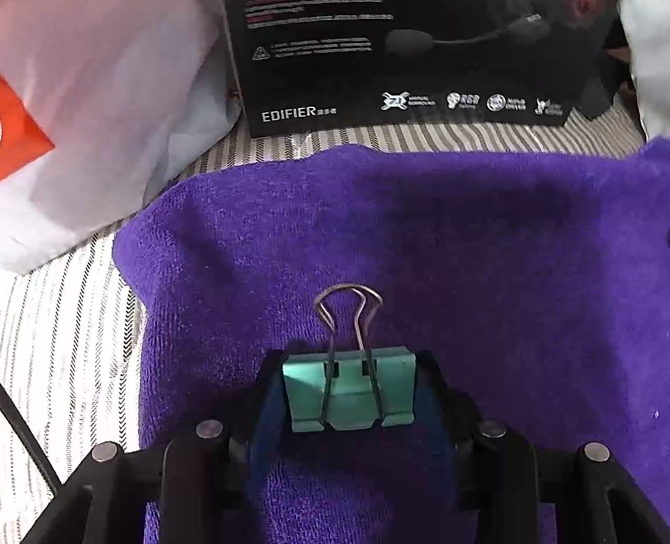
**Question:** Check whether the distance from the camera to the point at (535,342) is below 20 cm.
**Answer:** Yes.

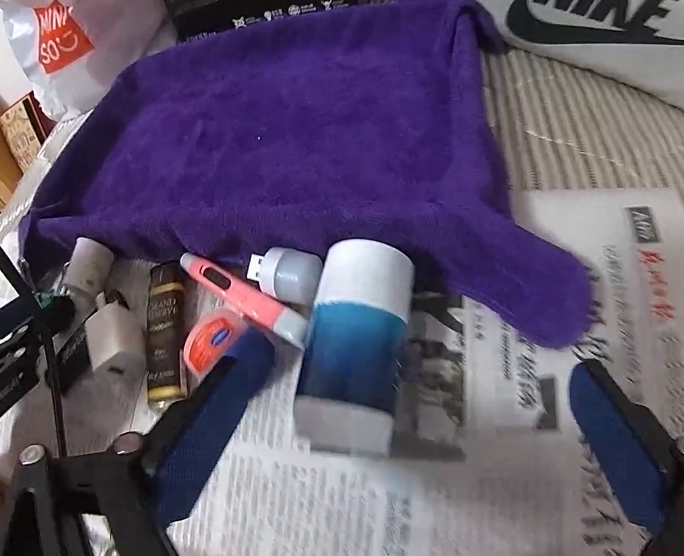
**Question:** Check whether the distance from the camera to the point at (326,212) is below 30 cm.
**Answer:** Yes.

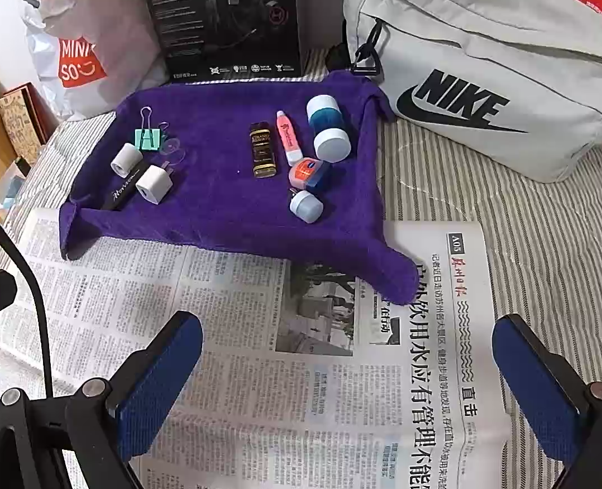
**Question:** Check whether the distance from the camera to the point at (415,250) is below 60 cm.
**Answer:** Yes.

